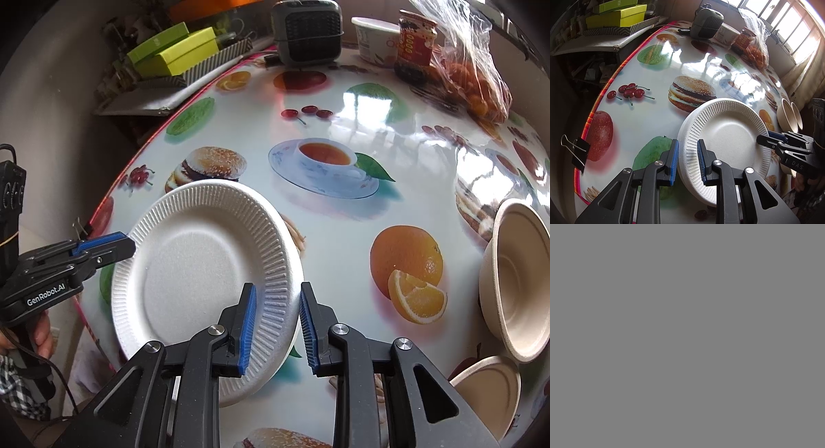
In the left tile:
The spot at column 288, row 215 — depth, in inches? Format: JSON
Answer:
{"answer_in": 6.8}
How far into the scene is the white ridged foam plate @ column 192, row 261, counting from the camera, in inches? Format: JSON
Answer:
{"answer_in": 6.0}
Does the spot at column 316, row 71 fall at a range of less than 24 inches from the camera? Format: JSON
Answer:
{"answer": true}
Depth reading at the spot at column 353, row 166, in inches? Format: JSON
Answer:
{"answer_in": 7.1}
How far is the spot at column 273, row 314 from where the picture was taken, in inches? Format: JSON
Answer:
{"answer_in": 4.5}
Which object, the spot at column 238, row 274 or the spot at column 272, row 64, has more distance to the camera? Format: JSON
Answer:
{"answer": "spot at column 272, row 64"}
